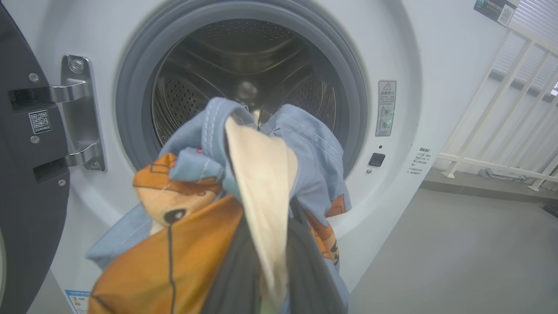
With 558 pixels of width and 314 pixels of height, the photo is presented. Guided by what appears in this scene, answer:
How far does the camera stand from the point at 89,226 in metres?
0.294

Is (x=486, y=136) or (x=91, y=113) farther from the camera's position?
(x=486, y=136)

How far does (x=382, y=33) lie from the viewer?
246 millimetres

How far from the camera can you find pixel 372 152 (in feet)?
1.082

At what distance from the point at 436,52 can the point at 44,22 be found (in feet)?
1.343

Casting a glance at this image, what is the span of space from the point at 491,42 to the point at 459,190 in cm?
145.9

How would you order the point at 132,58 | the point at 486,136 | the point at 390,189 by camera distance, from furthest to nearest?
1. the point at 486,136
2. the point at 390,189
3. the point at 132,58

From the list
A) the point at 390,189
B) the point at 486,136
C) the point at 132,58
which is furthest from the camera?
the point at 486,136

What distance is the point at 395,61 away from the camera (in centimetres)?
26.5

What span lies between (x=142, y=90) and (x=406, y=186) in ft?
1.326

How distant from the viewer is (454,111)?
0.970 ft

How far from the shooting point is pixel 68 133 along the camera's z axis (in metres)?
0.223

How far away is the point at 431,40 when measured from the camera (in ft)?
0.800

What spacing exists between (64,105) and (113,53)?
0.248 feet

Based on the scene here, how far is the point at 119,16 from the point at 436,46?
0.346 metres

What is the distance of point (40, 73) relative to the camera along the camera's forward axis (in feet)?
0.577

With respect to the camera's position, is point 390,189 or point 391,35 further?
point 390,189

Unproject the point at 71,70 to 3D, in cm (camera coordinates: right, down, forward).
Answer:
(-21.4, -8.6, 21.3)

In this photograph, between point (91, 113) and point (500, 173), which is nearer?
point (91, 113)

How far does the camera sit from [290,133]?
0.138 m

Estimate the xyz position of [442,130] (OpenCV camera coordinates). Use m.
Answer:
(0.242, -0.033, 0.309)

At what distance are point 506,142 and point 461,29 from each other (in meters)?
1.701

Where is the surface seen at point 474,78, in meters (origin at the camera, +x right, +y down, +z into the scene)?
(0.262, -0.100, 0.275)
